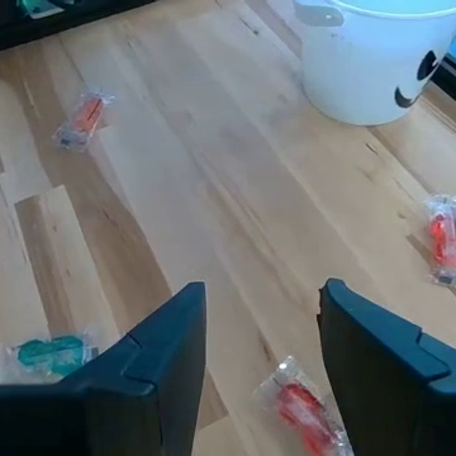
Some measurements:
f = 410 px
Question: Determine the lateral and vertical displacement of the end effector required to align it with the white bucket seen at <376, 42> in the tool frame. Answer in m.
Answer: 0.096 m right, then 0.078 m up

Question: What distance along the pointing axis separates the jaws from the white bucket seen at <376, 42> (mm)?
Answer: about 227 mm

